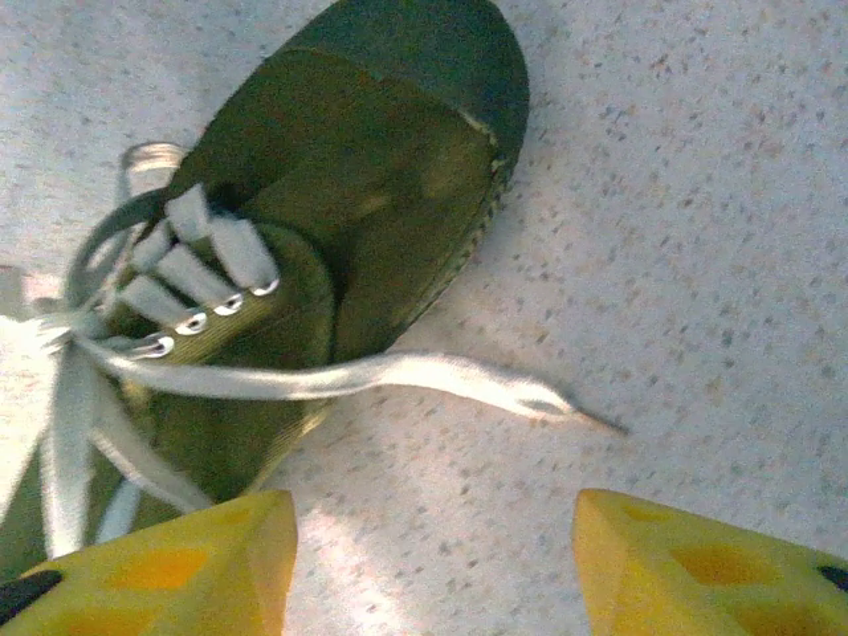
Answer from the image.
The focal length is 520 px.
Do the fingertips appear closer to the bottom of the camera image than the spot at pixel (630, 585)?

No.

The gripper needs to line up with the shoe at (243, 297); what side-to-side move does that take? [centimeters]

Left 5.4 cm.

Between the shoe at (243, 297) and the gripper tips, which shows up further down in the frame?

The gripper tips.

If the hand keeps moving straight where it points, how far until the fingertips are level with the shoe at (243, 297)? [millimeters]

67 mm.

